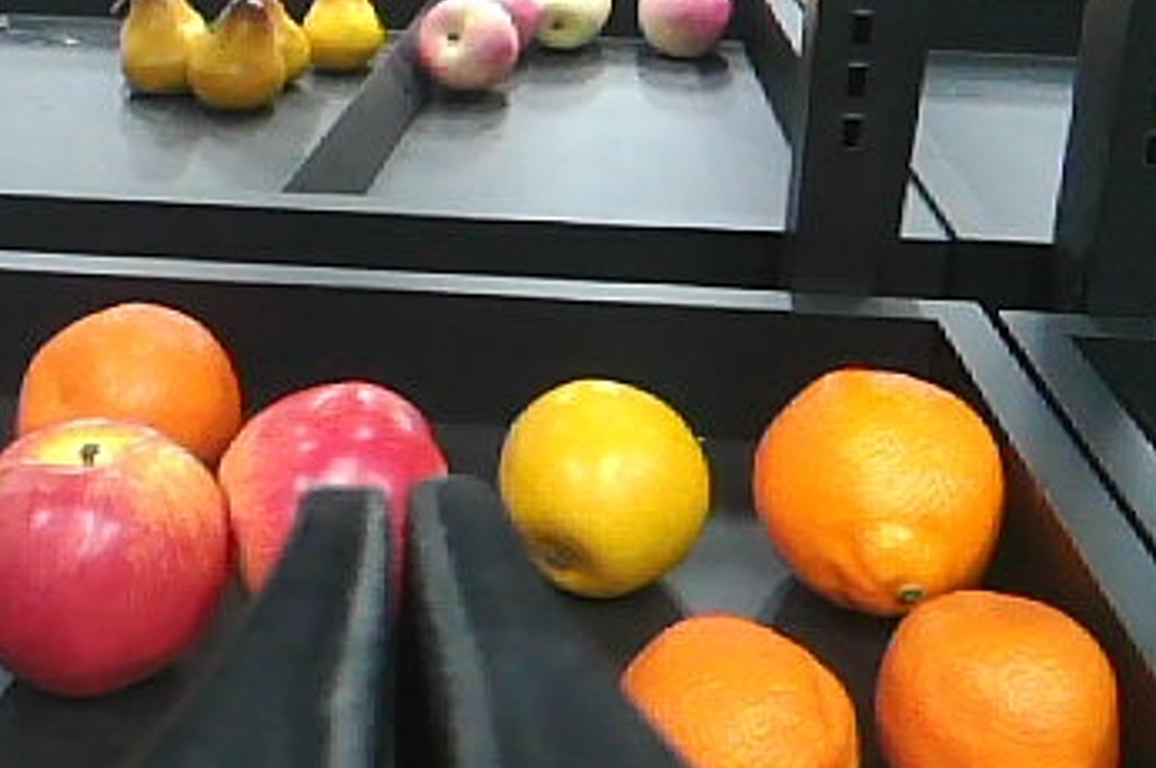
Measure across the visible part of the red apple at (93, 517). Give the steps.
True span ~ 9.4 cm
Edge pixels: (93, 422), (93, 692)
Span in pixels = 692 - 422 = 270 px
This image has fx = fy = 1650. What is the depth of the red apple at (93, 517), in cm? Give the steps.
Distance from the camera = focal length * true span / span in pixels = 1650 * 9.4 / 270 = 57.4 cm
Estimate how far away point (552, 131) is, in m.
1.280
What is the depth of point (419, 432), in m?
0.617
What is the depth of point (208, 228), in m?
0.901
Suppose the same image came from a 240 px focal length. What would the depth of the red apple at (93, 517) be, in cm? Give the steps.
Distance from the camera = focal length * true span / span in pixels = 240 * 9.4 / 270 = 8.4 cm
